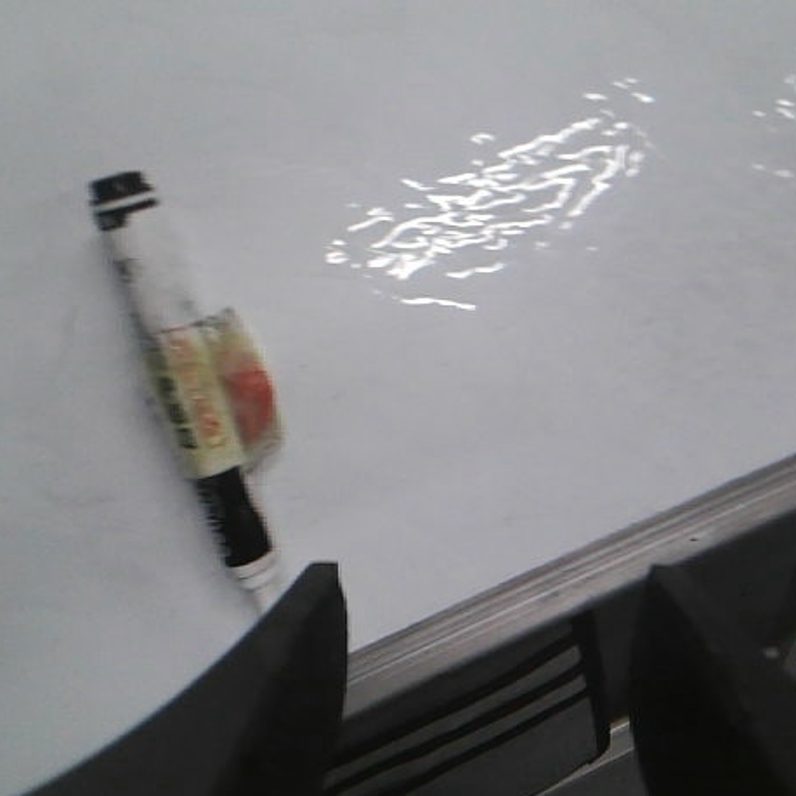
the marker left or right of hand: left
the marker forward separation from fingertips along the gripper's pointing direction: 10.8 centimetres
